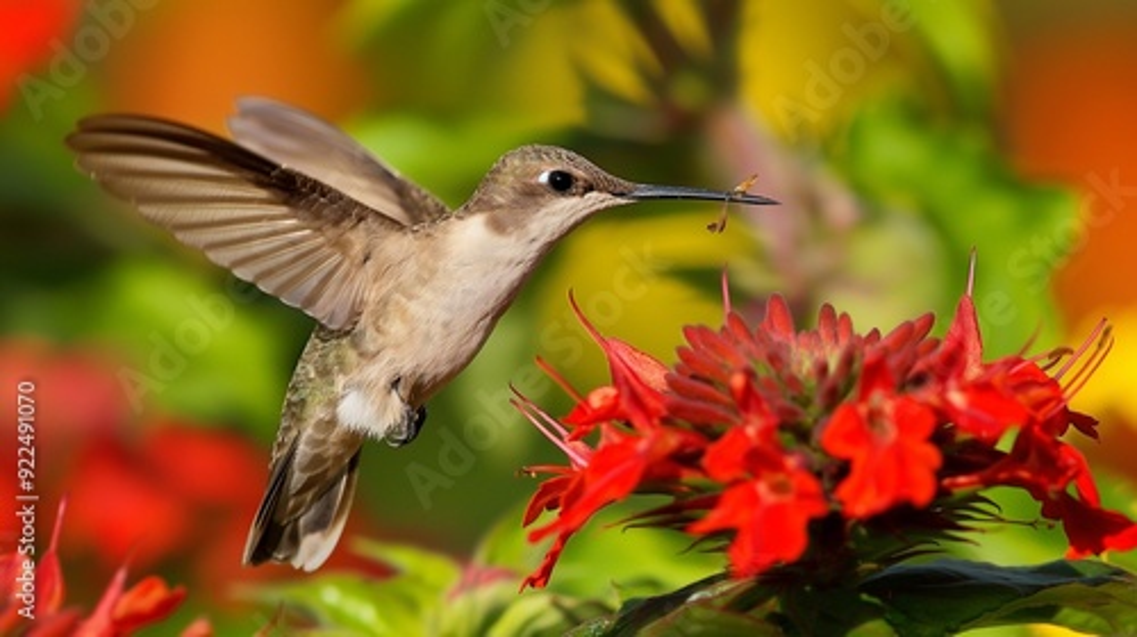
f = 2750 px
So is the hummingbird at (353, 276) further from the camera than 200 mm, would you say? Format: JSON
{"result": true}
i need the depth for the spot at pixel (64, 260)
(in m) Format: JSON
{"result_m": 0.448}
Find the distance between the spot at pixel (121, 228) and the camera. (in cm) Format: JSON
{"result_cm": 45.3}
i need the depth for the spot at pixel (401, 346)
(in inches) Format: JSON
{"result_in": 13.5}
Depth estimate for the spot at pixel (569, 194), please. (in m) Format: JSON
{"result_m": 0.329}
